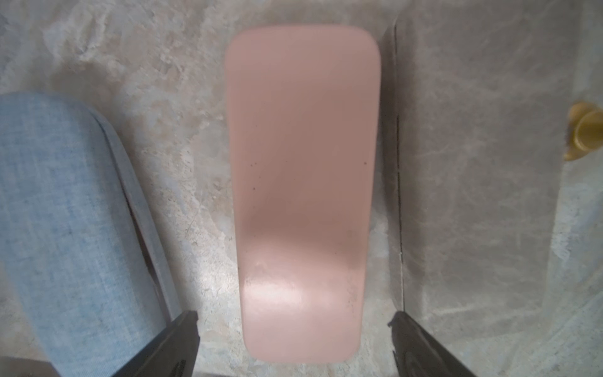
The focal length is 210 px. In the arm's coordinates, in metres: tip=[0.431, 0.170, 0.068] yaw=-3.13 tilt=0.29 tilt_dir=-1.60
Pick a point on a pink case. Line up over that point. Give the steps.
Pink case: at (302, 156)
Where the gripper would land: (295, 288)
Offset right in the picture ≈ 0.004 m
Offset up in the picture ≈ 0.066 m
Picture right, in the arm's axes = (cos(yaw), sin(yaw)) = (cos(-3.13), sin(-3.13)) = (-1.000, -0.012)
Picture up, in the arm's axes = (-sin(yaw), cos(yaw)) = (0.012, -1.000)
Move = offset right × picture right + offset up × picture up = 0.004 × (-1.000, -0.012) + 0.066 × (0.012, -1.000) = (-0.003, -0.066) m
Target = tip + move = (0.431, 0.170) + (-0.003, -0.066) = (0.428, 0.104) m
Distance to move = √((-0.003)² + (-0.066)²) = 0.066 m
Already lined up (within 0.02 m)? 0.066 ≥ 0.02, so no
